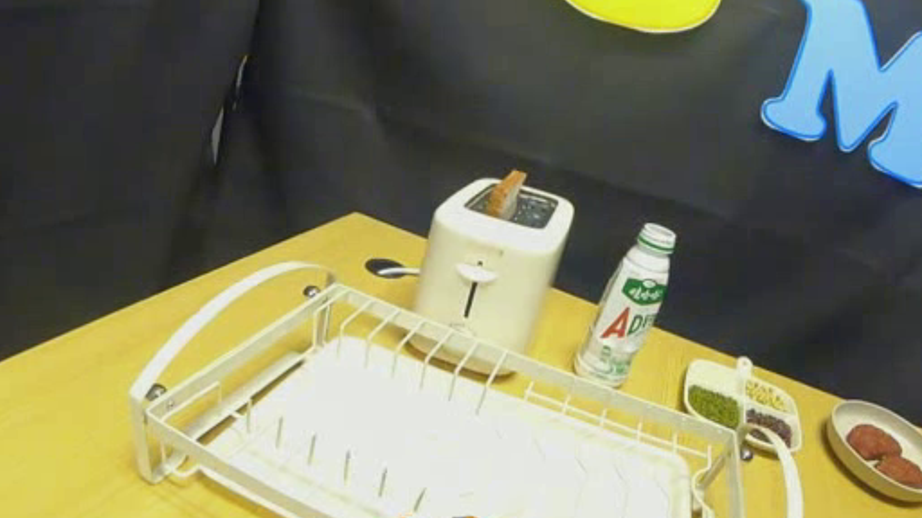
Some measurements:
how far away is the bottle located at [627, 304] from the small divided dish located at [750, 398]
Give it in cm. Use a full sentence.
The segment joining the small divided dish located at [750, 398] and the bottle located at [627, 304] has a length of 24.3 centimetres.

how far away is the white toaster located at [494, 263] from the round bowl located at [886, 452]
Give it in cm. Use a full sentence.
The segment joining the round bowl located at [886, 452] and the white toaster located at [494, 263] has a length of 57.4 centimetres.

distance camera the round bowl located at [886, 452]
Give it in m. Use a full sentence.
The camera sees the round bowl located at [886, 452] at a depth of 0.560 metres.

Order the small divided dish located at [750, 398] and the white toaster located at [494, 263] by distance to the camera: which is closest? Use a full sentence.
The nearer to the camera, of the small divided dish located at [750, 398] and the white toaster located at [494, 263], is the white toaster.

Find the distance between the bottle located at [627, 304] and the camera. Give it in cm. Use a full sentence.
The distance from the camera to the bottle located at [627, 304] is 55.0 centimetres.

